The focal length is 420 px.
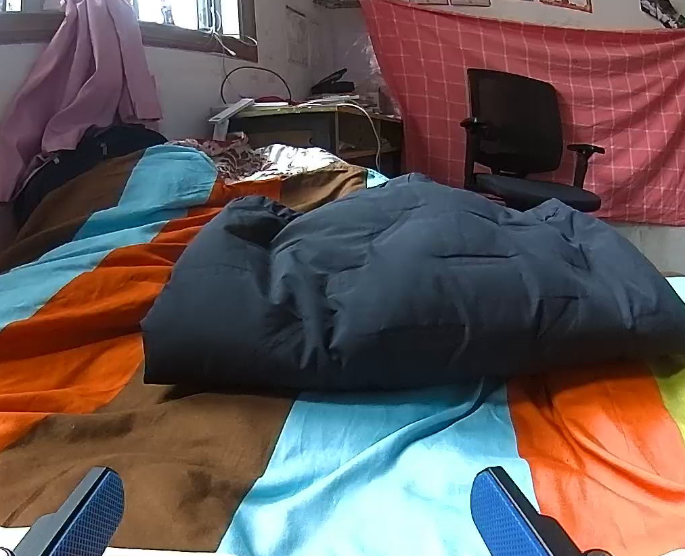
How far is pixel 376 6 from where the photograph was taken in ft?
5.704

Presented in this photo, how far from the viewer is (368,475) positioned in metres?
0.251

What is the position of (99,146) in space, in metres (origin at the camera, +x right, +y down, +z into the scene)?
(-0.464, -0.282, 0.697)

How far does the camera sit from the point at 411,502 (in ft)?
0.753

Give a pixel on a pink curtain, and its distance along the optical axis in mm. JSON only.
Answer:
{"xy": [82, 79], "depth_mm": 623}

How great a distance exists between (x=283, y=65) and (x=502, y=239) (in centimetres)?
146.8

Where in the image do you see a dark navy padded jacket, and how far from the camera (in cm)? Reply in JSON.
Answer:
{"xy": [413, 289], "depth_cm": 31.1}

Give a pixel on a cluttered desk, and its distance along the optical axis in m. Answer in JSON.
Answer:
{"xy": [325, 126], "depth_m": 1.029}

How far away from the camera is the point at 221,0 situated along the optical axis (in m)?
1.193

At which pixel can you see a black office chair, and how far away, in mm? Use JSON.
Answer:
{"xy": [522, 147], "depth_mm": 1663}

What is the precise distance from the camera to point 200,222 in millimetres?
602

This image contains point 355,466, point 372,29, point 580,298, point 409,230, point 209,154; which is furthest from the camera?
point 372,29

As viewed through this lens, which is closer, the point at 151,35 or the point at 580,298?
the point at 580,298

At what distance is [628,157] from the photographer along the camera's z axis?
5.374ft

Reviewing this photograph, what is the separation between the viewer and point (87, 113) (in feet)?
2.147

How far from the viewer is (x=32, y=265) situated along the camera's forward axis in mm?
401

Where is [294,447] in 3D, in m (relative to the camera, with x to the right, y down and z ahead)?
(-0.032, 0.117, 0.270)

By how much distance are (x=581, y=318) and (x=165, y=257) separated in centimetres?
45.6

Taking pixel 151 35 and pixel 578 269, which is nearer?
pixel 578 269

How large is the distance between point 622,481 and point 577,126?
1921mm

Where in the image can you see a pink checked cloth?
(630, 113)

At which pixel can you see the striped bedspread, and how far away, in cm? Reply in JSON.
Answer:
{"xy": [170, 437], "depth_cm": 25.9}

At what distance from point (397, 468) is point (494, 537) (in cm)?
18.3
